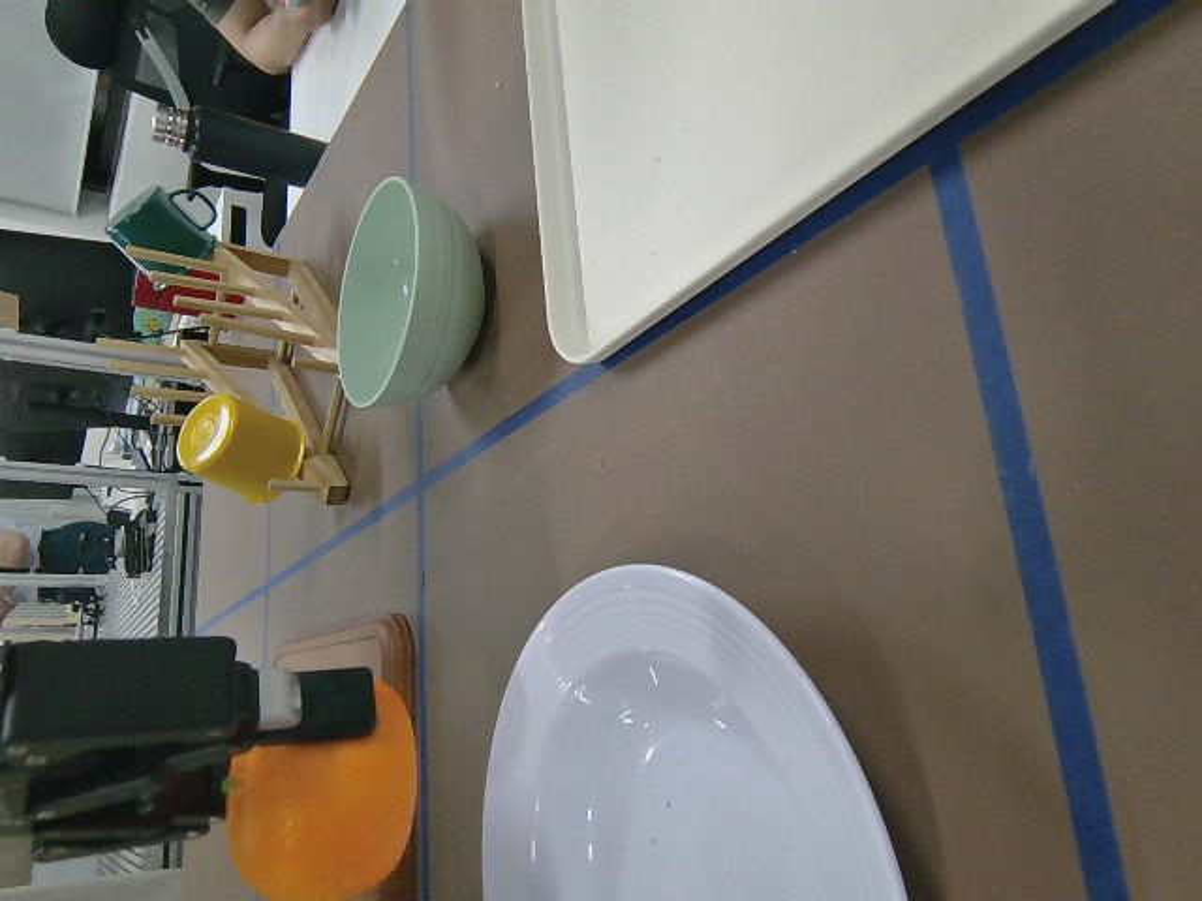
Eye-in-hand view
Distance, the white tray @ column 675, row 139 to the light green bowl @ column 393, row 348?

10.3 in

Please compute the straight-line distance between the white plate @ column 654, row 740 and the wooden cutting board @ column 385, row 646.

11.2 in

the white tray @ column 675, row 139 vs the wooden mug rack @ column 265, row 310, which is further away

the wooden mug rack

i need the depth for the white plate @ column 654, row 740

12.6 in

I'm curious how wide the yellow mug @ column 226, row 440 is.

2.6 in

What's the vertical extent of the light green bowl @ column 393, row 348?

2.2 in

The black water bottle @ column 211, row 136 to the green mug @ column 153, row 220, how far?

16.8 in

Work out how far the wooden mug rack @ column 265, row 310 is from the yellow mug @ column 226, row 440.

5.0 in

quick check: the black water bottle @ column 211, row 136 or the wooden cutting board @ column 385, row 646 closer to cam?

the wooden cutting board

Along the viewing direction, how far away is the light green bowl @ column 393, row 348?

21.8 in

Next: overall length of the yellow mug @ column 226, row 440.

3.7 in

